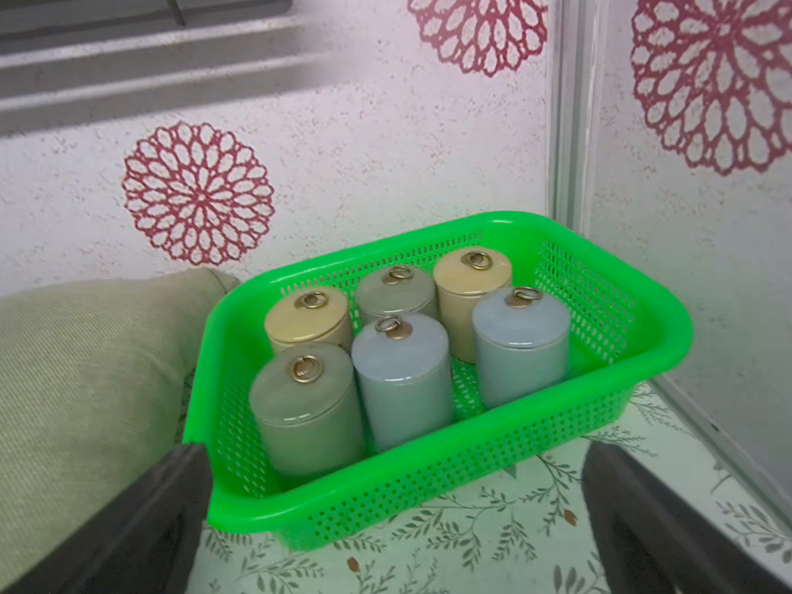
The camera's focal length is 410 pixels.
Q: Am I to the right of the beige canister at pixel x=310, y=315, meaning I should slide left?
A: Yes.
Q: gap between jaw tips and the grey-green tea canister at pixel x=302, y=395? Measure in inches. Number only.
A: 8.6
Q: I need to line up with the bright green basket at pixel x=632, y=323. How far sideways? Measure in inches.
A: right 8.0
Q: How far forward of the tool tip is the beige canister at pixel x=310, y=315, along the tool axis? Measure in inches. Number only.
A: 9.7
Q: Advance the TCP 5 inches along its approach direction: would it remain short of the bright green basket?
A: Yes.
